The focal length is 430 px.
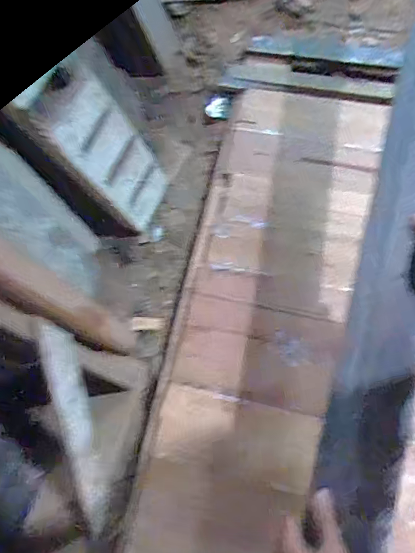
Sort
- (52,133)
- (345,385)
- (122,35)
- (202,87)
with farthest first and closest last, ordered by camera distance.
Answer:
(202,87)
(122,35)
(52,133)
(345,385)

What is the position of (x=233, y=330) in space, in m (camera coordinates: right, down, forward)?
(0.046, 0.096, 0.767)

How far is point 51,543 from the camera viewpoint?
2.224 ft

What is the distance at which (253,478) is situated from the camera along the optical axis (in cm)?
69.1

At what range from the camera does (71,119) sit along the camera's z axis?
663 mm

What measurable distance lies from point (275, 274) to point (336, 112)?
0.44m

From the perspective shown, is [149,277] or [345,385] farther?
[149,277]

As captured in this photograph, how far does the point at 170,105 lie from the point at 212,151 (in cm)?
12.8

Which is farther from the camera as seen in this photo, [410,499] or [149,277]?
[149,277]

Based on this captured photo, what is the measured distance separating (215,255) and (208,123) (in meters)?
0.34

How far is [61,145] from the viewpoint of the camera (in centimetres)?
66.1

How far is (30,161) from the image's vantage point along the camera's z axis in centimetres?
69.6

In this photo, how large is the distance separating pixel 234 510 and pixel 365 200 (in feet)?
1.95

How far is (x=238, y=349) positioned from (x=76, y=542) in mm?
396

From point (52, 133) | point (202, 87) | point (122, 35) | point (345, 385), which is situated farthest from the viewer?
point (202, 87)

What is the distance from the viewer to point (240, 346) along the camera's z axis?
0.76m

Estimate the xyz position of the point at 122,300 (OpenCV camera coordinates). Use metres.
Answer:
(-0.166, 0.047, 0.848)

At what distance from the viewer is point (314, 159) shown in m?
0.91

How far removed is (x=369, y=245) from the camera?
0.57 meters

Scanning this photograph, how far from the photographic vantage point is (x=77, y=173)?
71.6 centimetres

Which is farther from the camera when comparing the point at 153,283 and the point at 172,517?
the point at 153,283

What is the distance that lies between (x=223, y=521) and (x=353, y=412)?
0.31 m

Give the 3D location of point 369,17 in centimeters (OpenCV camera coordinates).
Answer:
(39.9, -63.7, 106.2)
